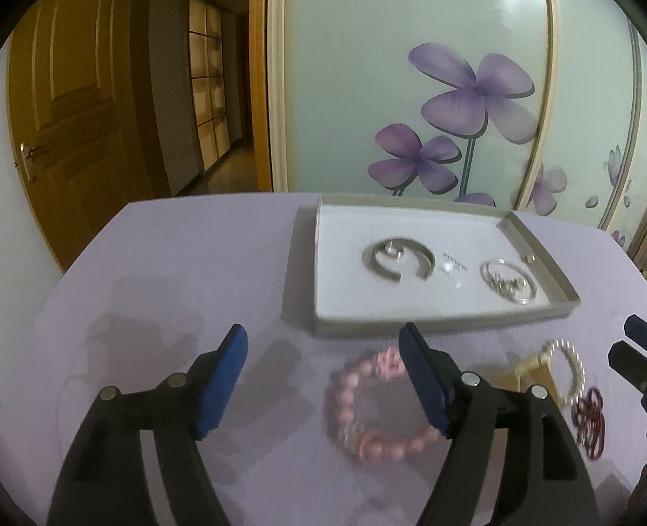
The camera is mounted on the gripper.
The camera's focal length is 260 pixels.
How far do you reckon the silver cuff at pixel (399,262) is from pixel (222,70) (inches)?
That's roughly 132.4 in.
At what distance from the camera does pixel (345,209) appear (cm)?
32.3 cm or so.
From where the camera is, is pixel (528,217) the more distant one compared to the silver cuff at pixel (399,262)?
Yes.
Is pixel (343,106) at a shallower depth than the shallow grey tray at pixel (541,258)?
No.
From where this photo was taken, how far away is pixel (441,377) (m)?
Roughly 0.074 m.
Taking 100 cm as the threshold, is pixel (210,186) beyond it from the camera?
Yes.
